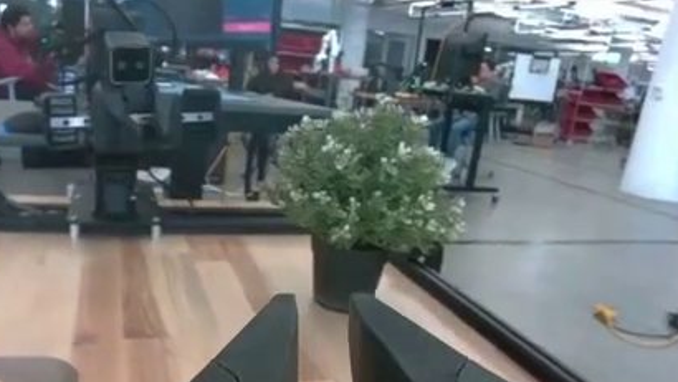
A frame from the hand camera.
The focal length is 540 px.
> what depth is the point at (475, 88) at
4.828 meters
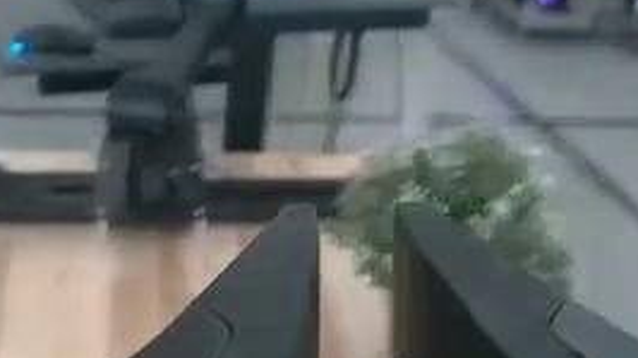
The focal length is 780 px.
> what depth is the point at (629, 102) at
3.855 meters
